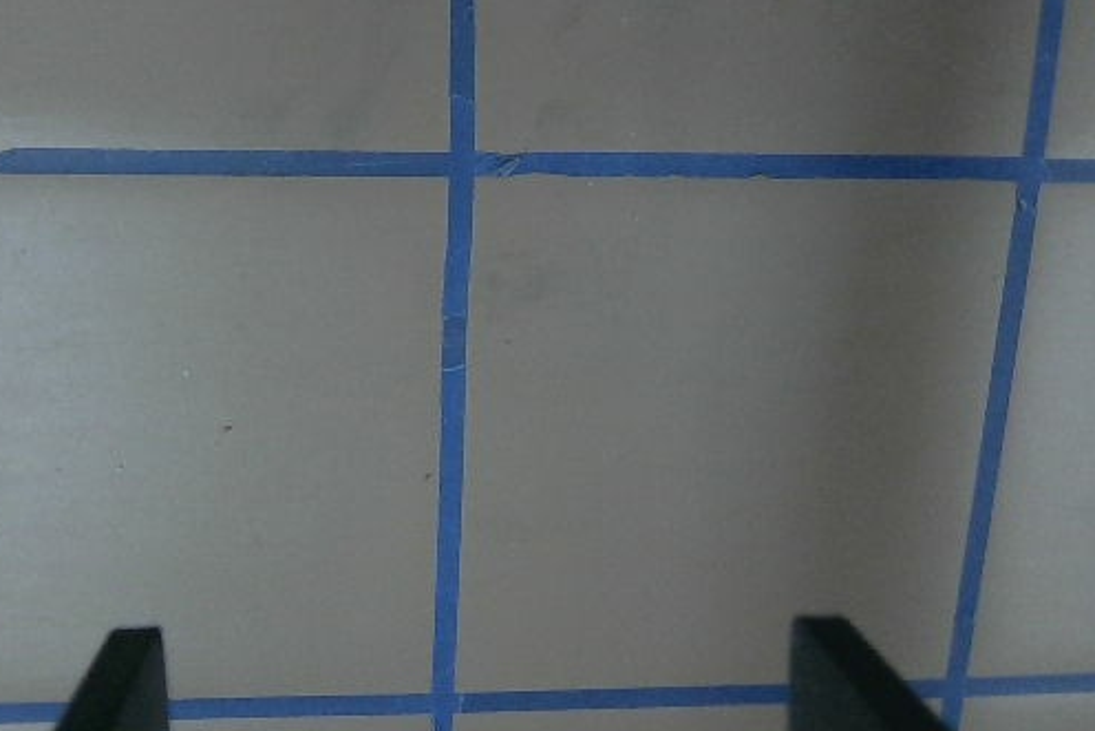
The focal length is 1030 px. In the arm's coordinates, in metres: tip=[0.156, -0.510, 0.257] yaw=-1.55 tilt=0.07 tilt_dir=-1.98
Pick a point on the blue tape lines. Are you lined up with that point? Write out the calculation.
Blue tape lines: at (455, 299)
Where the gripper would land: (384, 324)
Offset right in the image ≈ 0.030 m
Offset up in the image ≈ 0.009 m
Image right, in the arm's axes = (cos(yaw), sin(yaw)) = (cos(-1.55), sin(-1.55)) = (0.021, -1.000)
Image up, in the arm's axes = (-sin(yaw), cos(yaw)) = (1.000, 0.021)
Move = offset right · image right + offset up · image up = 0.030 · (0.021, -1.000) + 0.009 · (1.000, 0.021) = (0.010, -0.030) m
New position = tip + move = (0.156, -0.510) + (0.010, -0.030) = (0.166, -0.540) m
Length of the move = √(0.010² + (-0.030)²) = 0.032 m
Lined up (within 0.02 m)? 0.032 ≥ 0.02, so no
